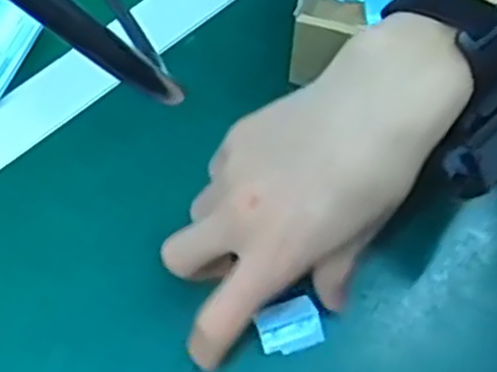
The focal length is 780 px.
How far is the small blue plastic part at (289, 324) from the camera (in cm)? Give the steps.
Opposite edges: (257, 335), (320, 316)
Real size ~ 3.4 cm
Size in the image = sqrt((320 - 257)**2 + (335 - 316)**2) = 66 px
Depth = focal length * real size / size in the image = 780 * 3.4 / 66 = 40.2 cm
